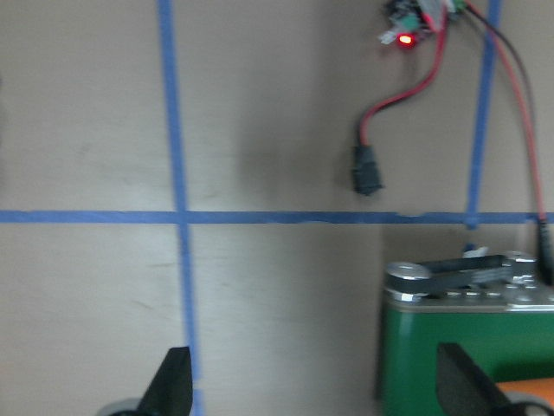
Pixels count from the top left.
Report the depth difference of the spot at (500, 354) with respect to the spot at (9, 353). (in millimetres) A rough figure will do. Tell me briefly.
-53 mm.
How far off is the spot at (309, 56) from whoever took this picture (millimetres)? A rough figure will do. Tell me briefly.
Around 295 mm.
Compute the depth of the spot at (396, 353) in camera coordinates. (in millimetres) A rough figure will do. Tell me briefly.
About 282 mm.
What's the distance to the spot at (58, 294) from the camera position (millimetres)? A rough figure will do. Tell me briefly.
Close to 329 mm.
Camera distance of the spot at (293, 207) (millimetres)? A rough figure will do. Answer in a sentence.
Its depth is about 323 mm.
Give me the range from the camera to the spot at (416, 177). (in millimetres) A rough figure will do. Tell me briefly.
Depth: 324 mm.
